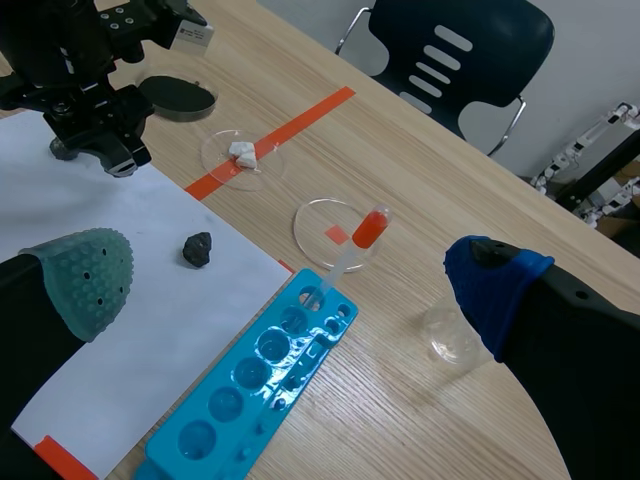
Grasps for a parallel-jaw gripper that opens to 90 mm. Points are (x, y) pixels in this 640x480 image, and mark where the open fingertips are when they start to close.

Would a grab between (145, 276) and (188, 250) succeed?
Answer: No

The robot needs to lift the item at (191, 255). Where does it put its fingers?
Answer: [[169, 250], [222, 254]]

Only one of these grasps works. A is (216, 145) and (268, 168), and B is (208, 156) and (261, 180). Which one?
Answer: A

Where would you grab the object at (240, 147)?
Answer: [[216, 152], [266, 160]]

